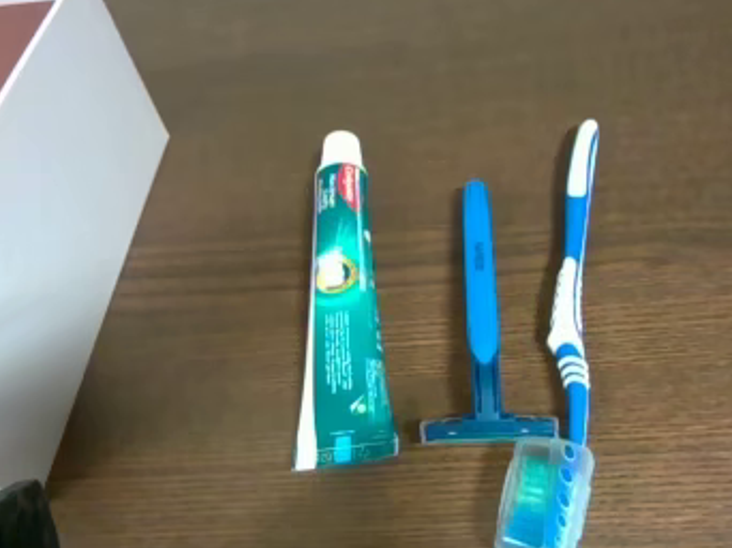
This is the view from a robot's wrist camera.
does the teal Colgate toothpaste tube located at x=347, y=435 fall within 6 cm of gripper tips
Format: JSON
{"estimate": false}
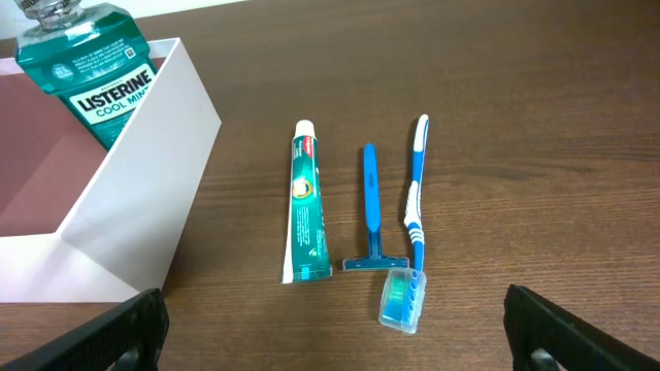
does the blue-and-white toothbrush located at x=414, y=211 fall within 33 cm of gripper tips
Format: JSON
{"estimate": true}
